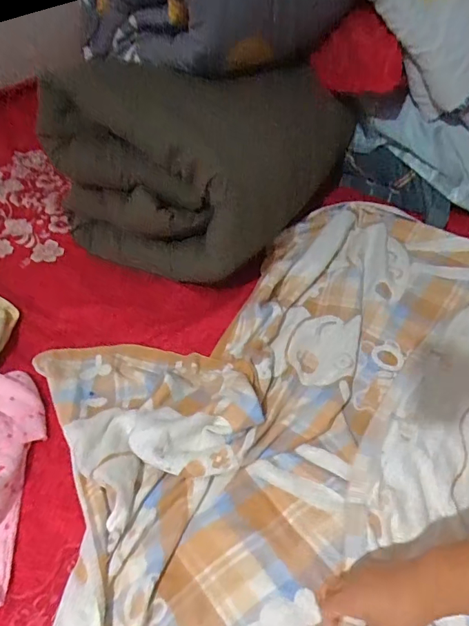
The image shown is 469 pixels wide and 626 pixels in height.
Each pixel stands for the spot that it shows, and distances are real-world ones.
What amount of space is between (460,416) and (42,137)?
0.831m

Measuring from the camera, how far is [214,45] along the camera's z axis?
76.7cm

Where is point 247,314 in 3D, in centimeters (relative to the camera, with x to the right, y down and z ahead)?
(2.2, 0.2, 76.2)

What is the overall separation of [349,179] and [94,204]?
55.0 cm

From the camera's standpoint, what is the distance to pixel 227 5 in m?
0.669

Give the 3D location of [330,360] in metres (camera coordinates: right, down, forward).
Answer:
(0.151, 0.074, 0.730)

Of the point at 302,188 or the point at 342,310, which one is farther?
the point at 302,188

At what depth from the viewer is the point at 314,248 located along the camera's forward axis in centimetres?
84.6

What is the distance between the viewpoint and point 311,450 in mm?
634

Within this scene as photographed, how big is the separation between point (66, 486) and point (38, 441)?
0.079 m

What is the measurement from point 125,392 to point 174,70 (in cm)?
58.9

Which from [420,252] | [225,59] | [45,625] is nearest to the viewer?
[45,625]

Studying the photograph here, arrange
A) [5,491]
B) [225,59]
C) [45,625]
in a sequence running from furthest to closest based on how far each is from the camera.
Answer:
[225,59] > [5,491] > [45,625]

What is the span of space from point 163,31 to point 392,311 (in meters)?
0.672

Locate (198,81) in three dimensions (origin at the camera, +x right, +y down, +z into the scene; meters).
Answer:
(-0.067, -0.428, 0.862)

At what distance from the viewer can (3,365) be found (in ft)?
2.404

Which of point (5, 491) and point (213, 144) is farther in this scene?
point (213, 144)

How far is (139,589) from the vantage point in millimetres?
526

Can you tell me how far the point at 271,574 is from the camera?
54.6 centimetres

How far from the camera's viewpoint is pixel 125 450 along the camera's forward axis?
2.039ft

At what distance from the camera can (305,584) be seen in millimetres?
542

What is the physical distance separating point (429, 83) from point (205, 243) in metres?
0.455

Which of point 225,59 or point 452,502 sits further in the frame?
point 225,59
